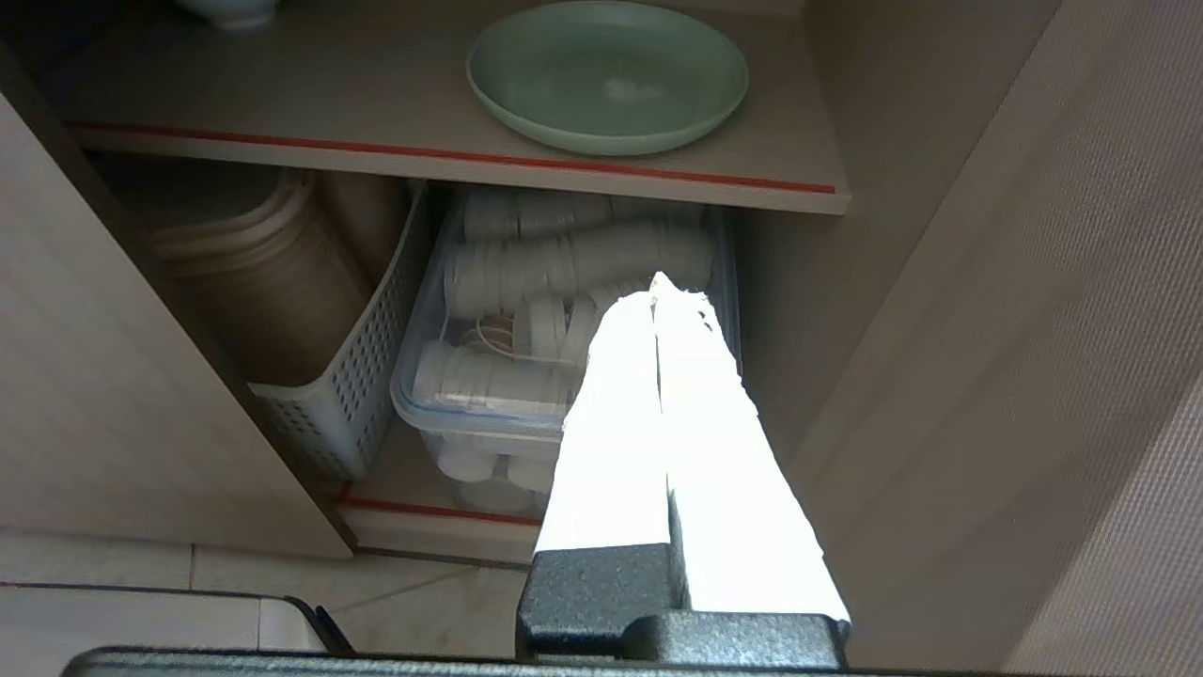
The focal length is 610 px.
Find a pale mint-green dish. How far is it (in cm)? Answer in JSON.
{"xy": [612, 78], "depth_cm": 46.5}
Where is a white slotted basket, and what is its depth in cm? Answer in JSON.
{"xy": [332, 412], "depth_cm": 58.6}
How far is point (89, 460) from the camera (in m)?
0.503
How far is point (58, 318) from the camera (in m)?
0.353
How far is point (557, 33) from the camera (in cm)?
48.7
